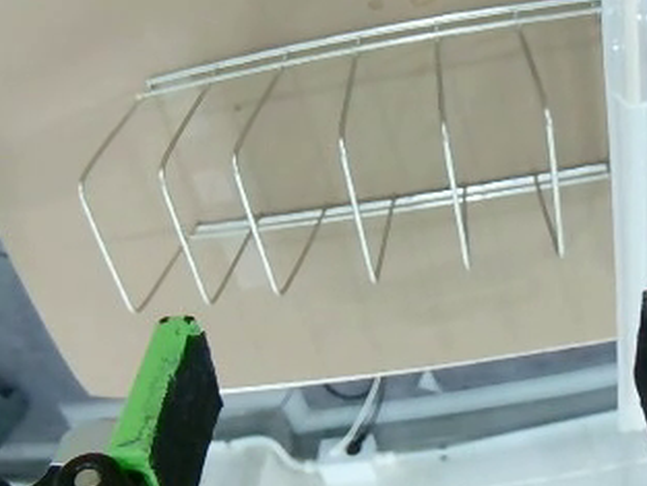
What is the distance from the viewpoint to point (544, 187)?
1.236 feet

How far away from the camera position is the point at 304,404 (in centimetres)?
171.6

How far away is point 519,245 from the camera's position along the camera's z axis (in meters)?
0.398

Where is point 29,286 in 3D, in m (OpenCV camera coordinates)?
(-0.191, 0.031, 0.465)

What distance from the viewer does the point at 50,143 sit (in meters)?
0.405

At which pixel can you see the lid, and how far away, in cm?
(643,145), 18.9 cm

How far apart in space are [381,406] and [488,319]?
4.417 feet

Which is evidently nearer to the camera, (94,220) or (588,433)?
(94,220)

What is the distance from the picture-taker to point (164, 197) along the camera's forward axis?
412 mm

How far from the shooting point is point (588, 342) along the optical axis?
1.404 ft

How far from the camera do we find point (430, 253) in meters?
0.408

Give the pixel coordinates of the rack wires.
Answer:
(404, 166)

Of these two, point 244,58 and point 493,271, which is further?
point 493,271

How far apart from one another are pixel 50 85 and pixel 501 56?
237 millimetres

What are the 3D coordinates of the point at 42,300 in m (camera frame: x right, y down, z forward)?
(-0.184, 0.040, 0.470)

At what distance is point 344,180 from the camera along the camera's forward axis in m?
0.392

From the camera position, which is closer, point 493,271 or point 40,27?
point 40,27

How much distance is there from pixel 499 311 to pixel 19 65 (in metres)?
0.301

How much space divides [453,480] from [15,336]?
1.088 meters
